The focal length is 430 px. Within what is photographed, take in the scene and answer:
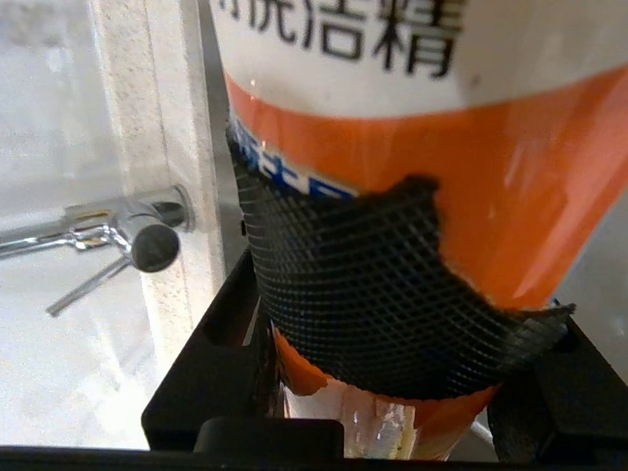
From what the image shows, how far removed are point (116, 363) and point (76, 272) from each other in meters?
0.136

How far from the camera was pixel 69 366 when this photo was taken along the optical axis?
503mm

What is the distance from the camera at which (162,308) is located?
1.776 feet

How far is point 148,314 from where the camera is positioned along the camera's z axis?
53.7 cm

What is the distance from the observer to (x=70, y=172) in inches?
17.12

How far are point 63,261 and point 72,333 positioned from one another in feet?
0.296

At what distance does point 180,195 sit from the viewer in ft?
1.453

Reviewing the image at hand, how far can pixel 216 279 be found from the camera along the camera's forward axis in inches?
18.06

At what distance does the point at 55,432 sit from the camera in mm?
522

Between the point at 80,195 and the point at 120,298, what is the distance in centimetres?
13.2

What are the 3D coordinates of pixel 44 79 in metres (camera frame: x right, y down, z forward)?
(-0.244, -0.141, 0.400)

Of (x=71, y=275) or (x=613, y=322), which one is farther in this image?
(x=71, y=275)

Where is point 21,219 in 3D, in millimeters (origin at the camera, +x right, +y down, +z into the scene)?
(-280, -15, 422)

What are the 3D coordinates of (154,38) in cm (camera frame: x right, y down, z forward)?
(-15.0, -18.6, 41.2)

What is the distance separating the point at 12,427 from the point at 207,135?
403 mm

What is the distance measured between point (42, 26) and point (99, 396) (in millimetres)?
413

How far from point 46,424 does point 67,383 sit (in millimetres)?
55

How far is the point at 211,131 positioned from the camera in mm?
388

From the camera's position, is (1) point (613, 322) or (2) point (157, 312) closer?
(1) point (613, 322)

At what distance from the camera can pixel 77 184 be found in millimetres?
441
